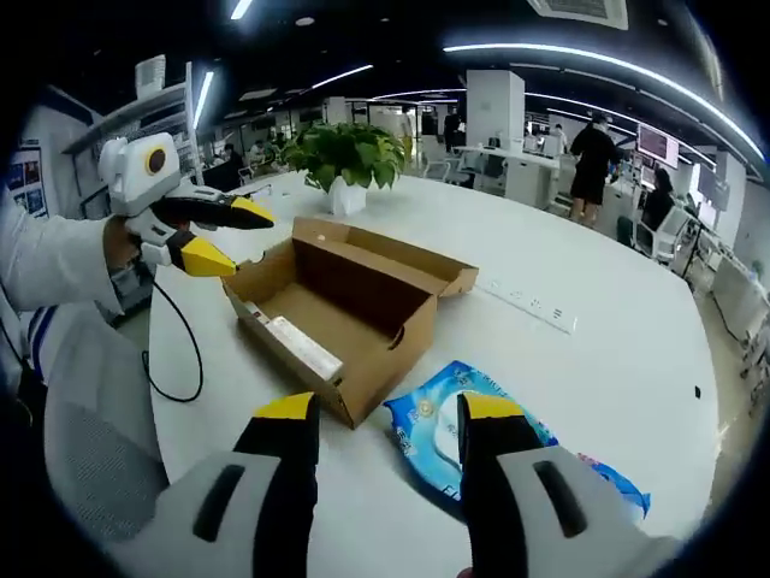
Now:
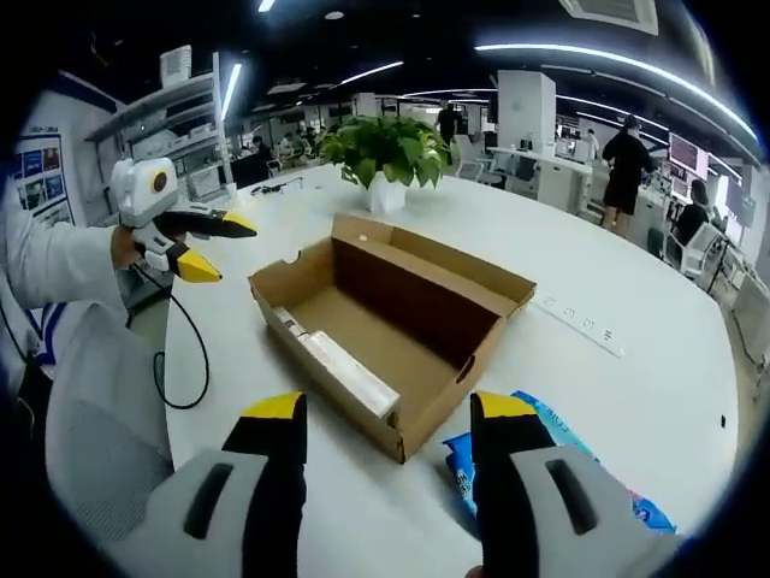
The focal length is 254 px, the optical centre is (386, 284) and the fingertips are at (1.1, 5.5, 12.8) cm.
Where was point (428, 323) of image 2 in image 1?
[375, 307]
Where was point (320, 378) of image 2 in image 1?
[282, 357]
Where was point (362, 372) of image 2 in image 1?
[314, 347]
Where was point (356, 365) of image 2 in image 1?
[310, 342]
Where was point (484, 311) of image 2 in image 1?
[419, 291]
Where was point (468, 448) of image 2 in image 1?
[405, 409]
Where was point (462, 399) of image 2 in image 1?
[405, 371]
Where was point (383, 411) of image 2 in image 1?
[329, 376]
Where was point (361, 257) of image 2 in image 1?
[319, 254]
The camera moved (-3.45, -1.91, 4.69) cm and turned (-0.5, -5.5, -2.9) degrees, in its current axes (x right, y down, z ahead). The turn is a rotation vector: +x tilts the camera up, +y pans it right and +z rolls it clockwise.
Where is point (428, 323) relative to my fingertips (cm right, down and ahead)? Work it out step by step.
Same point in image 1: (375, 307)
Lens distortion: small
Without the rotation = (375, 307) rotated by (0.5, 5.5, 2.9) degrees = (398, 305)
Disparity in x = 398 − 428 = -30 px
Pixels from centre = 398 − 386 = 12 px
Depth = (focal length × move right − pixels from centre × move ahead) ÷ disparity = (254 × (-3.45) − 12 × 4.69) ÷ (-30) = (-876.3 − 56.28) ÷ (-30) = -932.58 ÷ (-30) = 31.1 cm
Right of the camera ≈ 5.3 cm
Down from the camera ≈ 4.8 cm
Offset = (right, down, depth) − fingertips = (5.3, 4.8, 31.1) − (1.1, 5.5, 12.8) = (4.2, -0.7, 18.3) cm
Is that point where the fingertips would close? no
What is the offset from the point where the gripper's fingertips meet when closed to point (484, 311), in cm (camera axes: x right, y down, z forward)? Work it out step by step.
Same point in image 1: (419, 291)
Lens distortion: too large to triangulate
Depth by eye ≈ 24.2 cm
Right of the camera ≈ 9.9 cm
Down from the camera ≈ 2.7 cm
Offset = (right, down, depth) − fingertips = (9.9, 2.7, 24.2) − (1.1, 5.5, 12.8) = (8.8, -2.8, 11.4) cm
Is that point where the fingertips would close? no
